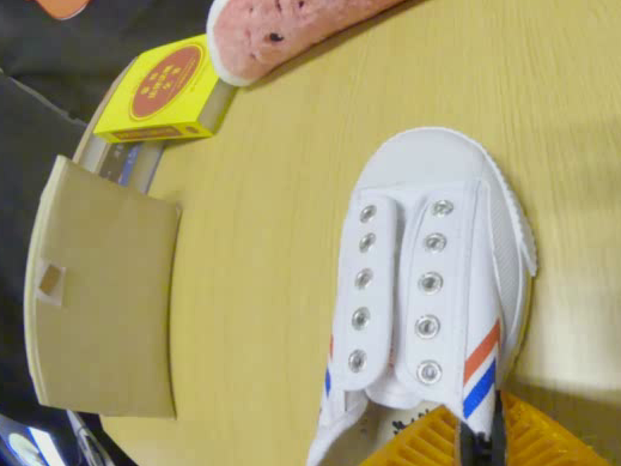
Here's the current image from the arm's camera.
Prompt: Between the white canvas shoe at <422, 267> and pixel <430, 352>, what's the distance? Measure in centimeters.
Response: 3.9 centimeters

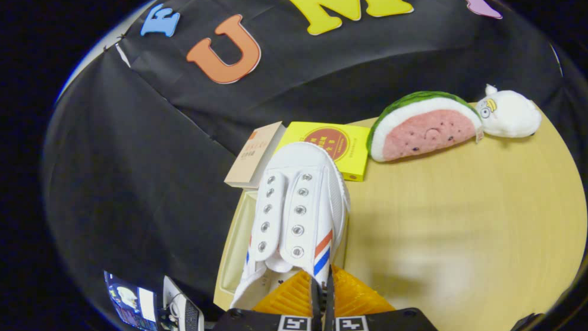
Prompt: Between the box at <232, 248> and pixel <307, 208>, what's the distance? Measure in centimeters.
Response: 30.9 centimeters

